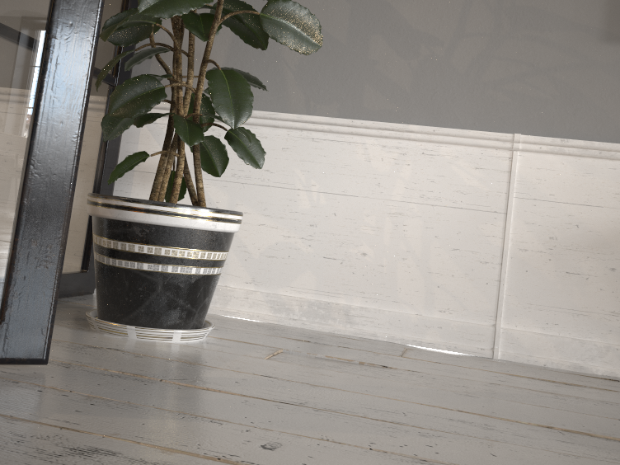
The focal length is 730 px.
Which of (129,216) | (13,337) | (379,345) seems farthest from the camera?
(379,345)

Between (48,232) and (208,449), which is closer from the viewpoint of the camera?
(208,449)

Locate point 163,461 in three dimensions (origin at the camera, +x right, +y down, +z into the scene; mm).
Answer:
(-168, 260, 872)

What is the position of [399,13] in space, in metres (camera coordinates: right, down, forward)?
(0.26, -0.63, 2.05)

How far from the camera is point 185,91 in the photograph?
1.74 meters

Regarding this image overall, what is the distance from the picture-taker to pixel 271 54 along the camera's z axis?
2131mm

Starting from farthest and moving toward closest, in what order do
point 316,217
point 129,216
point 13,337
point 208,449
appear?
point 316,217 > point 129,216 > point 13,337 > point 208,449

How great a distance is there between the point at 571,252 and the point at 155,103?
114 cm

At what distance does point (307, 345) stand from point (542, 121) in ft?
2.86

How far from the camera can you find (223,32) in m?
2.17

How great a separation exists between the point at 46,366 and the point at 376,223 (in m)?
1.05

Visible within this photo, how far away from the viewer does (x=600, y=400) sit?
5.11 feet

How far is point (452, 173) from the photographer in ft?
6.60

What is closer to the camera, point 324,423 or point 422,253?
point 324,423

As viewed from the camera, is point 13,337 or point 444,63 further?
point 444,63

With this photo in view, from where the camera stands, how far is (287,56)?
212cm

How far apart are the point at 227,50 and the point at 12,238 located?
3.79ft

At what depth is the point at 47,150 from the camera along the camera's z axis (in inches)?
46.4

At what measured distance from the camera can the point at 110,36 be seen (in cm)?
172

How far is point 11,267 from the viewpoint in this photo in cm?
117

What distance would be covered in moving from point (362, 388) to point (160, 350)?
41 centimetres

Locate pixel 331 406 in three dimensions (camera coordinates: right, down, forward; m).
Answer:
(0.04, 0.28, 1.22)

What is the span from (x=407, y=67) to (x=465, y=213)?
0.44 metres
